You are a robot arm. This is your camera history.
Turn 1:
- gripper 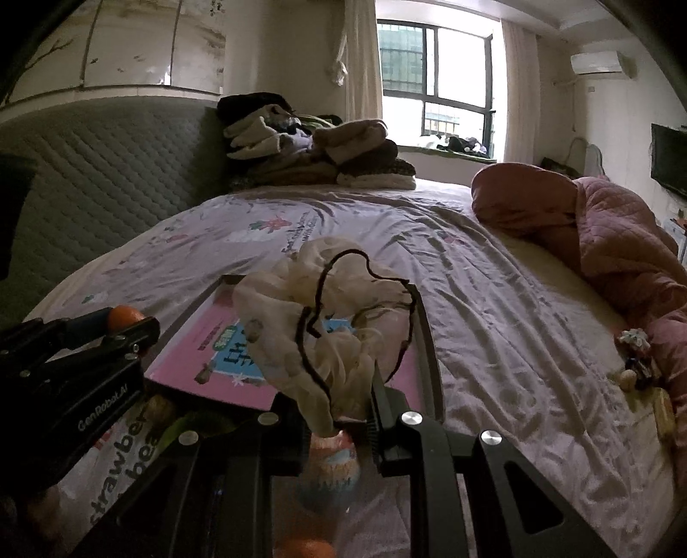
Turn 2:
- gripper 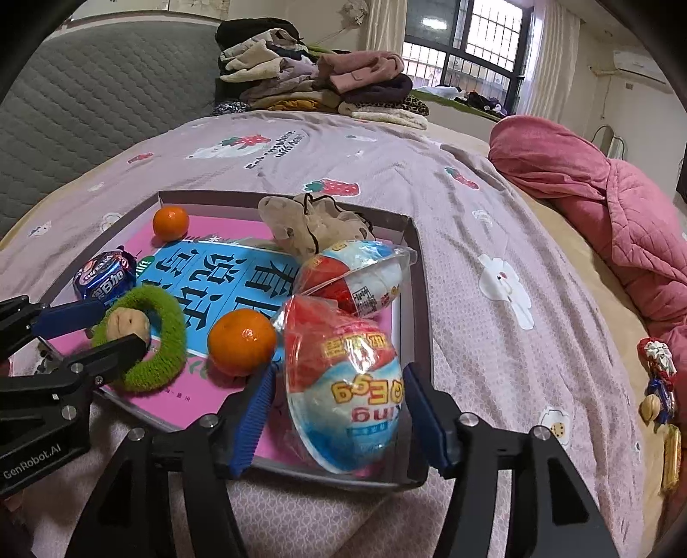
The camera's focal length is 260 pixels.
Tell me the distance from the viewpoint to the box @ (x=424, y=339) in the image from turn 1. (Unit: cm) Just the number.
28.1

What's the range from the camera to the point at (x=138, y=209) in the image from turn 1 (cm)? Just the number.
69.1

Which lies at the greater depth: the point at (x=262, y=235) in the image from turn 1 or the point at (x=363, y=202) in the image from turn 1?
point at (x=363, y=202) in the image from turn 1

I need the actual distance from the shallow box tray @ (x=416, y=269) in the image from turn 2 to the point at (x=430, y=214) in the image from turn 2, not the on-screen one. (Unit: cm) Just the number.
15.6

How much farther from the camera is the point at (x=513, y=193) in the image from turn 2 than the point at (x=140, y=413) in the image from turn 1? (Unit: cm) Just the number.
20.6

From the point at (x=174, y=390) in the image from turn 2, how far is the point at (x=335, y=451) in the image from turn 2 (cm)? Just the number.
9.8

